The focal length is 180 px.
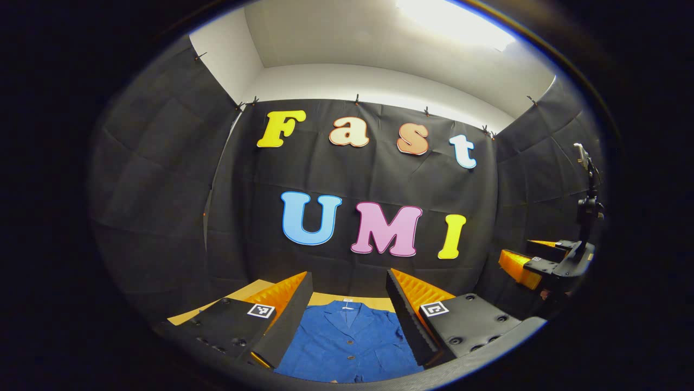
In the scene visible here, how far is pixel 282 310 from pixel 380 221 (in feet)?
2.835

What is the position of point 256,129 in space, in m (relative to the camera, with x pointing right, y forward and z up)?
(-0.605, 0.943, 0.539)

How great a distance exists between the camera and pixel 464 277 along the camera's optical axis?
2.852 ft

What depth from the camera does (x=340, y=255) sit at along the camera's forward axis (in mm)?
912

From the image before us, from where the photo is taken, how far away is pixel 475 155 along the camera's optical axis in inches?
36.52

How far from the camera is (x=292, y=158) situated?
0.935 m

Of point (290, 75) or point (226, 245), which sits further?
point (290, 75)

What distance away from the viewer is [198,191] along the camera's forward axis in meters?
0.745

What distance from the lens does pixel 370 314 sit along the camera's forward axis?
67.4cm

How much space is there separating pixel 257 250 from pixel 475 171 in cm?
151.0

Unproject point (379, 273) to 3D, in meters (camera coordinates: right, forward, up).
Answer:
(0.184, 0.906, -0.467)

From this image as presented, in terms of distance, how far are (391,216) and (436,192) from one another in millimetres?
315

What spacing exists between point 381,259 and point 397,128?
881mm

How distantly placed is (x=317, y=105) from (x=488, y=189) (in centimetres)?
131.6

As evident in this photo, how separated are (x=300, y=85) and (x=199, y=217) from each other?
4.448 ft

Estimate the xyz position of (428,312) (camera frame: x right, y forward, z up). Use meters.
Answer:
(0.040, 0.063, -0.063)

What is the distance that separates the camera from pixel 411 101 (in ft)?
3.637

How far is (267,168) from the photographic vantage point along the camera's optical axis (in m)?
0.930

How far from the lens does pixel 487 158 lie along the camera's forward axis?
927 millimetres
